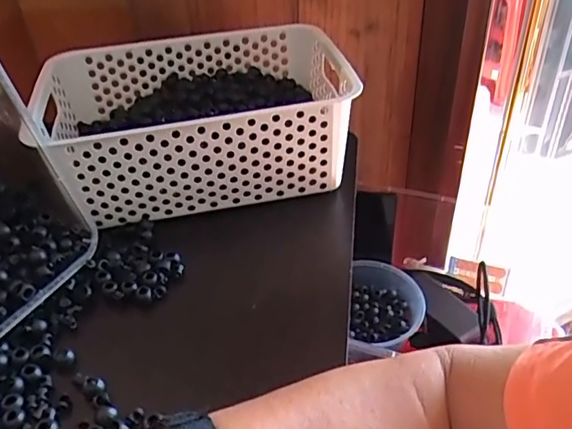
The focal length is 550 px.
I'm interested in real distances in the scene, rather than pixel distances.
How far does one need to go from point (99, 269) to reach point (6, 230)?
0.081m

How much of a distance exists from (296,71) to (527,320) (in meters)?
0.488

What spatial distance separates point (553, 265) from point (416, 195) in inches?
19.49

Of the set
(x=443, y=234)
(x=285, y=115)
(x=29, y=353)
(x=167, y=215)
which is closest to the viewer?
(x=29, y=353)

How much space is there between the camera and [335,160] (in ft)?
1.779

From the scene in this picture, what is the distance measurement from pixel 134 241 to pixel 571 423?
0.380m

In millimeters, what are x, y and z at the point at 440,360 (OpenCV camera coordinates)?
(95, 89, 335)

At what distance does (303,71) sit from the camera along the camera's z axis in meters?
0.646

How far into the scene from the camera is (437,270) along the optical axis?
84.3 centimetres

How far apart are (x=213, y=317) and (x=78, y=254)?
0.185 metres

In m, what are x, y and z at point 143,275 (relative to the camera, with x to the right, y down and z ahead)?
(-0.124, 0.053, 0.476)

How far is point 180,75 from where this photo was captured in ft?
2.090

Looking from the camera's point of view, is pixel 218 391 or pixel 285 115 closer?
pixel 285 115

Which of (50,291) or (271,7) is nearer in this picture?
(50,291)

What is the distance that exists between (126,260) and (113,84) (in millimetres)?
239

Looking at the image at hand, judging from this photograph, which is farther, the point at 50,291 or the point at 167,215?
the point at 167,215

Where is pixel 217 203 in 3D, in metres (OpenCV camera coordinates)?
(-0.068, -0.011, 0.542)

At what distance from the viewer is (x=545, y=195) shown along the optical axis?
96.2cm

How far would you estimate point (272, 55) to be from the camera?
0.643 metres

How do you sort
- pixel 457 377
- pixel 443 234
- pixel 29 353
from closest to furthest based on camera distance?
pixel 457 377 < pixel 29 353 < pixel 443 234

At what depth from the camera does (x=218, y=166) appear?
0.508 m

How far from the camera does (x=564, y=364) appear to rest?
271mm

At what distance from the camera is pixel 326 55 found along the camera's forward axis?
1.880 ft
